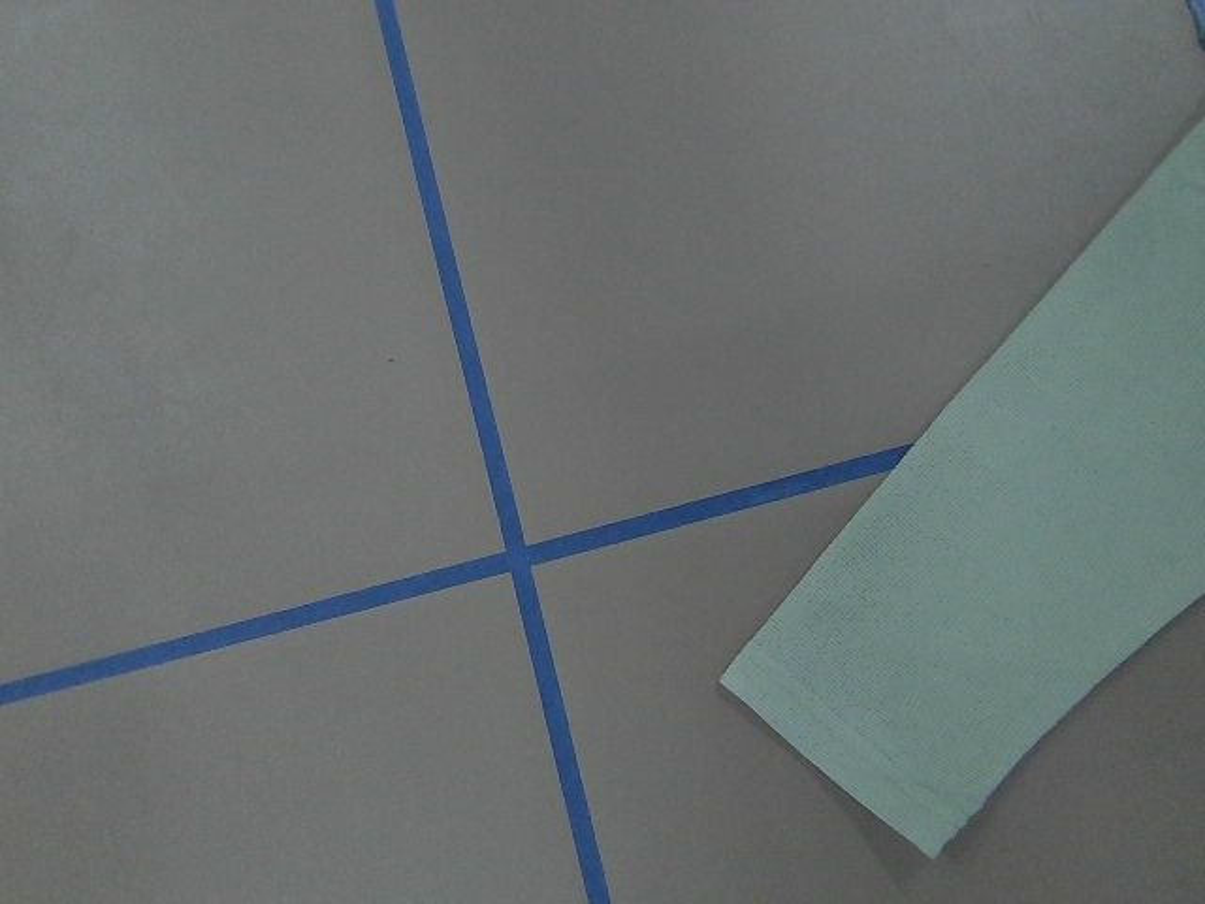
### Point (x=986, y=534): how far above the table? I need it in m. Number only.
0.000

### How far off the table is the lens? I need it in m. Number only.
0.421

